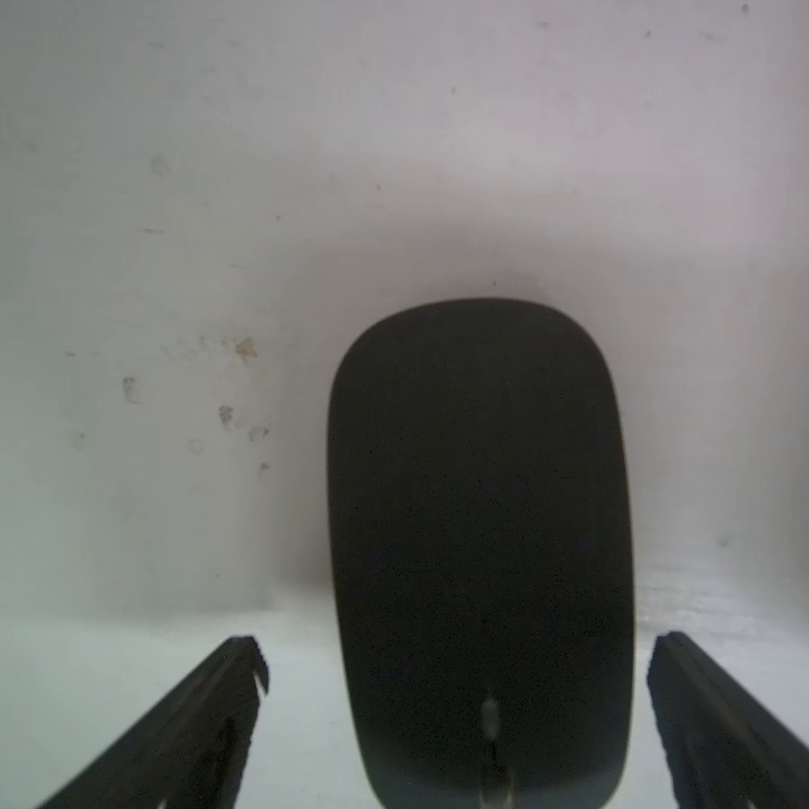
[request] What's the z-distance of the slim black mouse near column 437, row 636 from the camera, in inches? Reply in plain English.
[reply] The estimated depth of the slim black mouse near column 437, row 636 from the camera is 3.3 in.
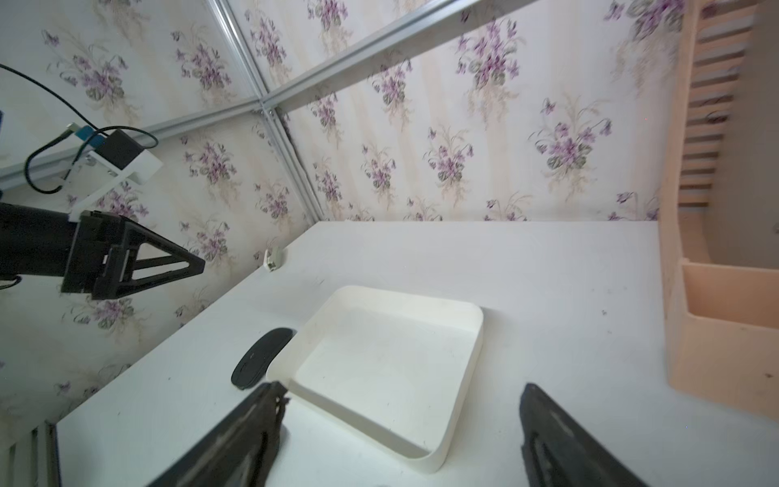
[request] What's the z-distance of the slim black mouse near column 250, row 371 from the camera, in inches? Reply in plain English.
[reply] The estimated depth of the slim black mouse near column 250, row 371 from the camera is 17.5 in.
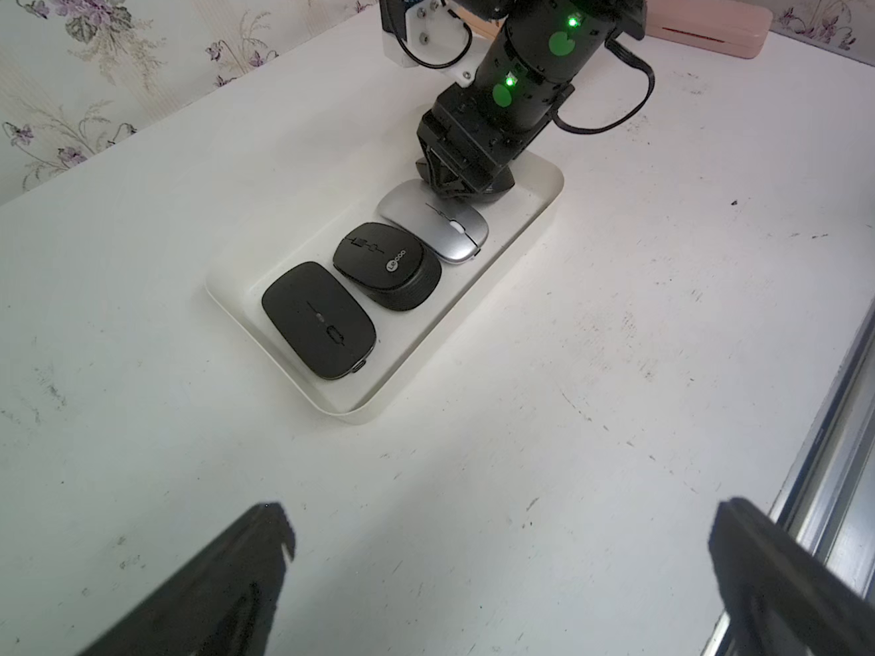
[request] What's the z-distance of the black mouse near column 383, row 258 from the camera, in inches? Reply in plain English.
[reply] The estimated depth of the black mouse near column 383, row 258 from the camera is 14.6 in.
